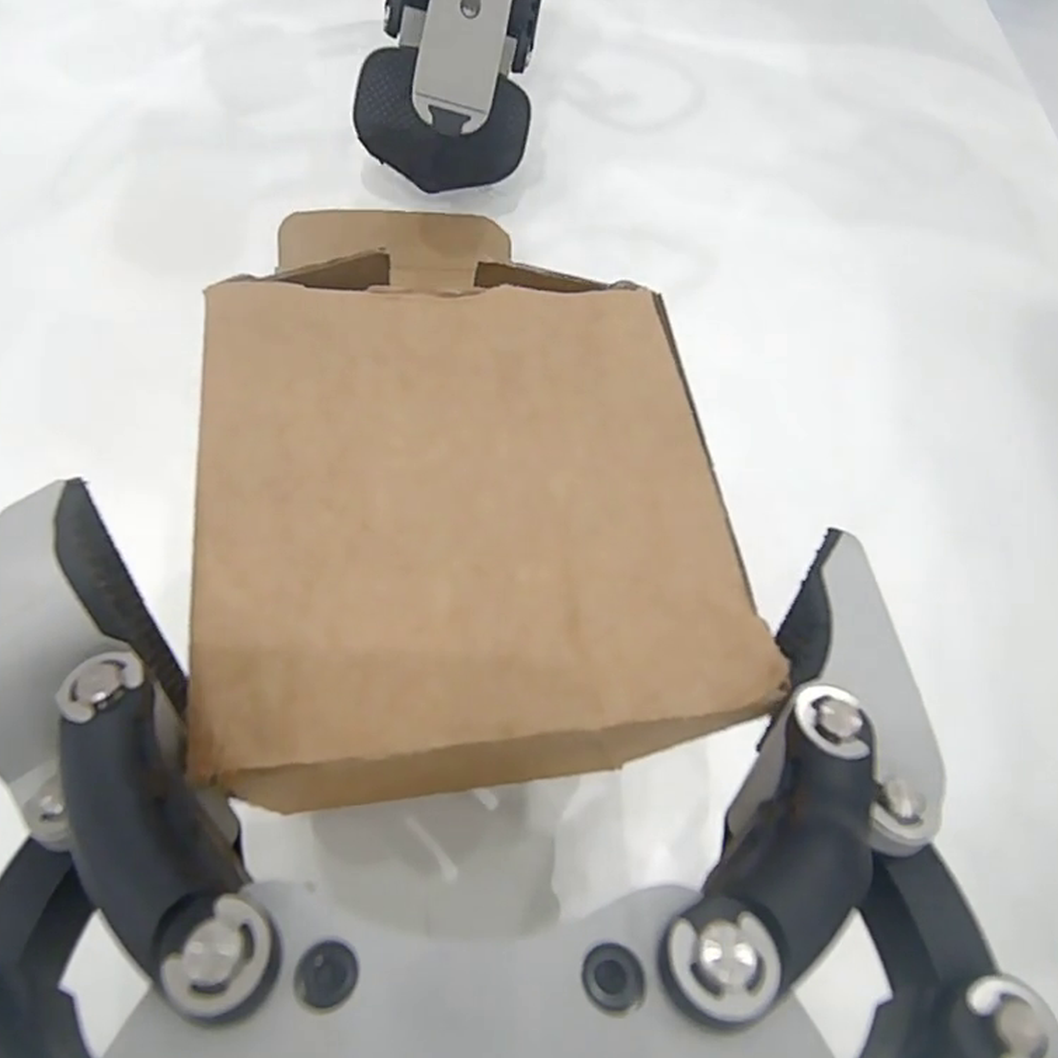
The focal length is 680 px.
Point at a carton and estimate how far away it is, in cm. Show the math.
Position in the image: (441, 423)
Opposite edges: (194, 554), (719, 489)
Size in the image = sqrt((719 - 194)^2 + (554 - 489)^2) = 529 px
True size: about 7.8 cm
Distance from the camera = focal length * true size / size in the image = 680 * 7.8 / 529 = 10.0 cm
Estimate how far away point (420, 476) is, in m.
0.099
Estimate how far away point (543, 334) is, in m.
0.117
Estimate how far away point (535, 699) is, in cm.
8.6
